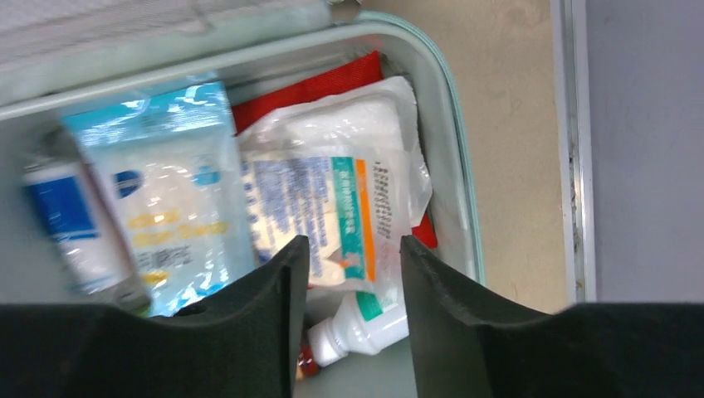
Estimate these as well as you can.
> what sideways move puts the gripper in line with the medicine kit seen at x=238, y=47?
left 0.051 m
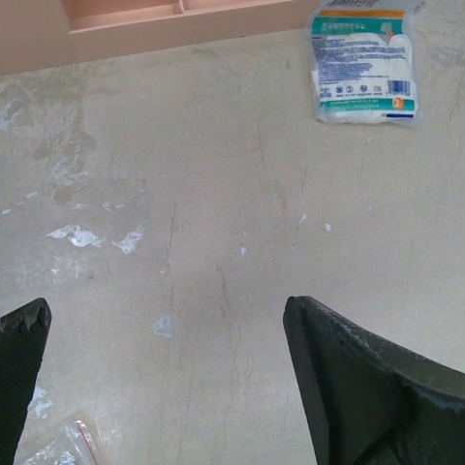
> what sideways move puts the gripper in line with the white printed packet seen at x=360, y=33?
right 0.142 m
